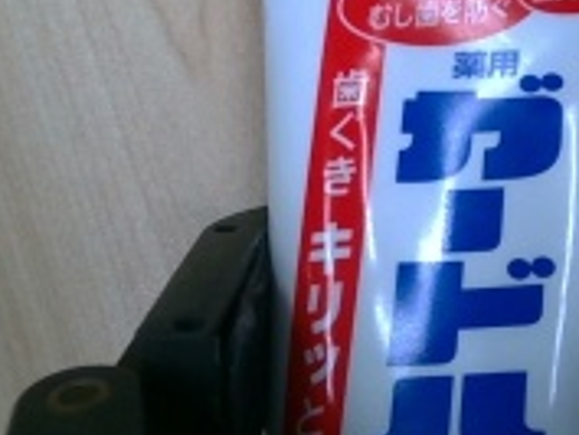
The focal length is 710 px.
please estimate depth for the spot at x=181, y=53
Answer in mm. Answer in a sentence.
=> I'd say 111mm.
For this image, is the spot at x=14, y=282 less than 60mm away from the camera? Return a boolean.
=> False
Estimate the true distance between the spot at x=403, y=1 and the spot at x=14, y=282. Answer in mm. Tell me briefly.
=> Estimated: 75mm.
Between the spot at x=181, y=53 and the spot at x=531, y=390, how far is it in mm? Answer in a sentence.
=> The distance is about 71mm.
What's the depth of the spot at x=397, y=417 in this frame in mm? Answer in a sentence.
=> I'd estimate 75mm.
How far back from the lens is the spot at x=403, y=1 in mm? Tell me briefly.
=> Around 75mm.
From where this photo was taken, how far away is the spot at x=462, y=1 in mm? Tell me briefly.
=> About 74mm from the camera.
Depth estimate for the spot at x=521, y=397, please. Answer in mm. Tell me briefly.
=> Close to 74mm.
